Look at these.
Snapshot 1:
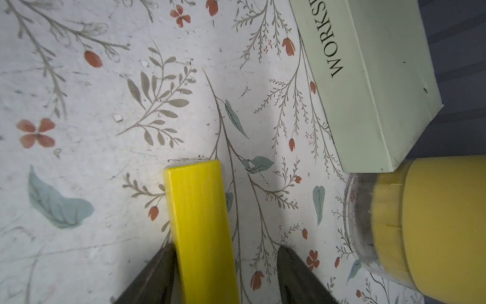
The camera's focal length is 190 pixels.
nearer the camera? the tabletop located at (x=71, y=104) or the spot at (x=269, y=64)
the tabletop located at (x=71, y=104)
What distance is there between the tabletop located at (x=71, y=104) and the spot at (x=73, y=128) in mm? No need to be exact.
approx. 10 mm
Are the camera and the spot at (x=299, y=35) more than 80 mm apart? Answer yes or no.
yes
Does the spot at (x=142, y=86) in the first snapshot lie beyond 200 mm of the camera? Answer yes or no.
no
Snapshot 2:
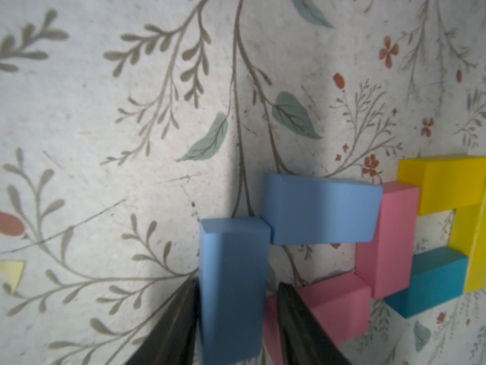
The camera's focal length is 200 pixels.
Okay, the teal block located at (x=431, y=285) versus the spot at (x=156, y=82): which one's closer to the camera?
the spot at (x=156, y=82)
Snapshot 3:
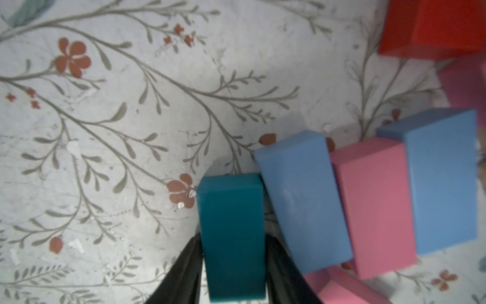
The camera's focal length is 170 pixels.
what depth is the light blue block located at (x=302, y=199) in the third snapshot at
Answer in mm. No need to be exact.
approx. 76 mm
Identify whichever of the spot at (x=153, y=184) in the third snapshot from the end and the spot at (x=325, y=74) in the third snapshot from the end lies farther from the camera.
the spot at (x=325, y=74) in the third snapshot from the end
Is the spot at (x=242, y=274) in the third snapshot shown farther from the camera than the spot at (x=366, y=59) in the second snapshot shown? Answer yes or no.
no
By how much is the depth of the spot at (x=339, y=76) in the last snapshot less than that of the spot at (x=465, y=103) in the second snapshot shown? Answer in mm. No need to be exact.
61 mm
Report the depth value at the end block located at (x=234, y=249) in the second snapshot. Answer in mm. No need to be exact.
approx. 82 mm
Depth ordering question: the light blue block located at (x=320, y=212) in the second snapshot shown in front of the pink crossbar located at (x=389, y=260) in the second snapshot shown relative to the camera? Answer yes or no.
yes
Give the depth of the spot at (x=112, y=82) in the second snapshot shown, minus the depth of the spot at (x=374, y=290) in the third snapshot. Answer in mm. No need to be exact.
-33 mm
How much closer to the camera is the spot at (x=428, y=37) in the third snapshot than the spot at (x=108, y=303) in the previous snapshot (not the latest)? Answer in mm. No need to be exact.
24 mm
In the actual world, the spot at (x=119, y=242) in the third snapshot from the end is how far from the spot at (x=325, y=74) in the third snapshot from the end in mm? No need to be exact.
approx. 191 mm
